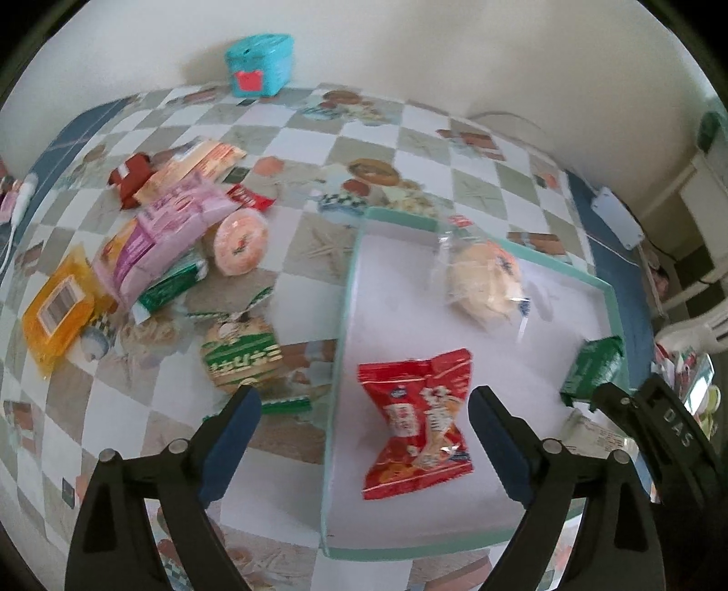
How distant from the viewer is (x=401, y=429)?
0.125m

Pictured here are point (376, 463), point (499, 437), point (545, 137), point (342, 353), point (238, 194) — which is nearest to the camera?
point (499, 437)

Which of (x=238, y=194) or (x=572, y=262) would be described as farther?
(x=572, y=262)

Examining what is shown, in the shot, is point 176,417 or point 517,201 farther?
point 517,201

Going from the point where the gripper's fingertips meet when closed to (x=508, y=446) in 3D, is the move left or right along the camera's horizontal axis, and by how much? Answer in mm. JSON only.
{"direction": "right", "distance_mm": 45}

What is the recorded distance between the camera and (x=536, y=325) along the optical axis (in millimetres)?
214

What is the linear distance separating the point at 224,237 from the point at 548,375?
270 millimetres

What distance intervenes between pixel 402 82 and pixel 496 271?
0.343 metres

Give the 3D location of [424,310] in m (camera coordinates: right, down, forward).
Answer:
(0.045, -0.002, 0.199)

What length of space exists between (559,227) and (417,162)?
19.7cm

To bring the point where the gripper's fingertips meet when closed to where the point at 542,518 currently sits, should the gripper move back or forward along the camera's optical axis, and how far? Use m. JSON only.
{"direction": "back", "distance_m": 0.090}

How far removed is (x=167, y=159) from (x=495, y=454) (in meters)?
0.369

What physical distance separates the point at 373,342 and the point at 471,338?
7.5 centimetres

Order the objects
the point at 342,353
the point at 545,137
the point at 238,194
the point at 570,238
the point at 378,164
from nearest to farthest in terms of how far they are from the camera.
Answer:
the point at 342,353 < the point at 238,194 < the point at 378,164 < the point at 570,238 < the point at 545,137

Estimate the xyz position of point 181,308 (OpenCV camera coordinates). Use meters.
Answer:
(-0.130, -0.003, 0.171)

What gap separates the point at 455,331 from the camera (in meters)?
0.198

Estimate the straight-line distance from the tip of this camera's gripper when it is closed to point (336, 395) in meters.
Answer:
0.040

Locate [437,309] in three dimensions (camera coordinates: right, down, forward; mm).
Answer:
(55, -2, 201)

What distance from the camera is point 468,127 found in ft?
1.034

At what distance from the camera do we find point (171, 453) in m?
0.060

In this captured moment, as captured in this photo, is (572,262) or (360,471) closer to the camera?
(360,471)

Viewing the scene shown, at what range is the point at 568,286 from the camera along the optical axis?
239 mm

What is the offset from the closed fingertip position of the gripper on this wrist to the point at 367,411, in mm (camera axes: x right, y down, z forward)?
(3, 27, 37)

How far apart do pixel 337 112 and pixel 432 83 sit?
158 millimetres

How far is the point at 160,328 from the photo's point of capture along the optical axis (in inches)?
6.39

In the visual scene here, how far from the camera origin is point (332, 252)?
207 millimetres

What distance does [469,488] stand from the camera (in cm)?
15.7
